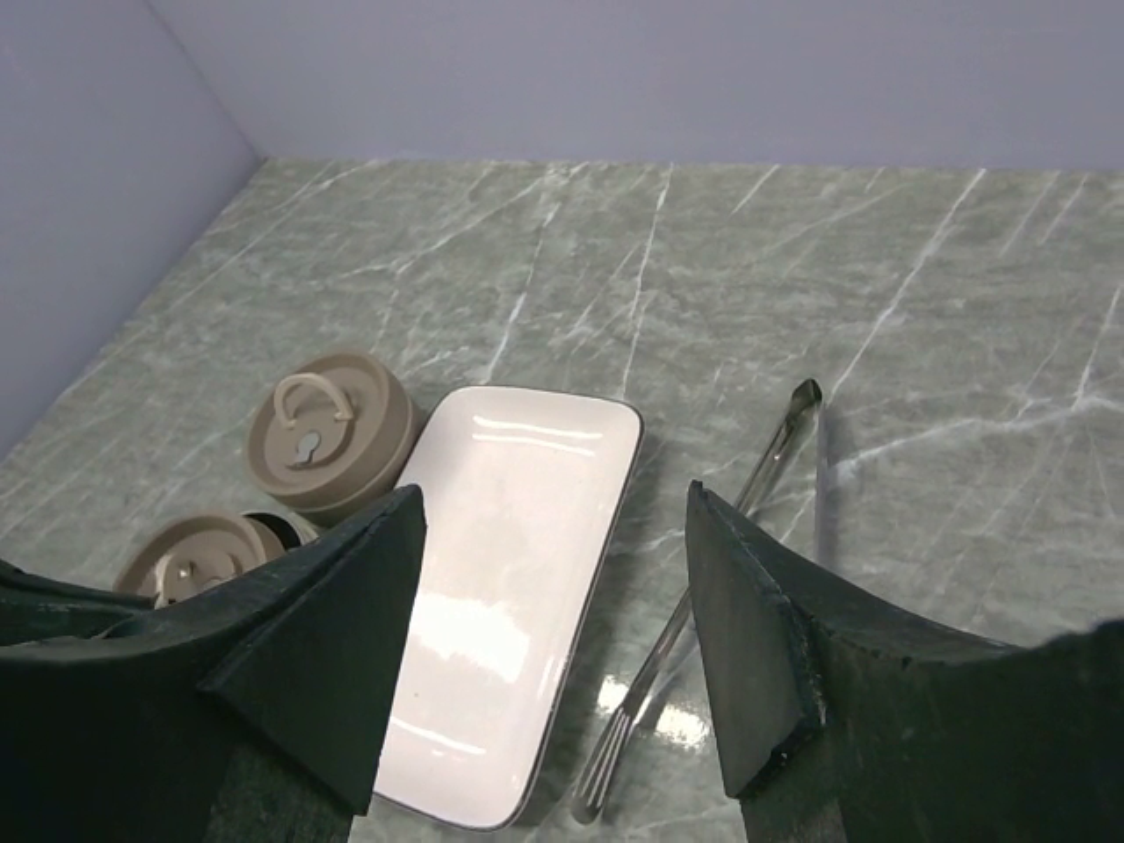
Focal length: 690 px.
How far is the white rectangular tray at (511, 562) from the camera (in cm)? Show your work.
True size ≈ 25.1 cm
Edges: (411, 807), (541, 390)
Size in the image = √((541 - 411)² + (807 - 390)²) = 437 px
Distance from the camera = focal length · true size / size in the image = 690 · 25.1 / 437 = 39.6 cm
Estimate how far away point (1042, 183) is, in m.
0.475
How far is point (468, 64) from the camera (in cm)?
62.5
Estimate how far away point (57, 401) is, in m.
0.689
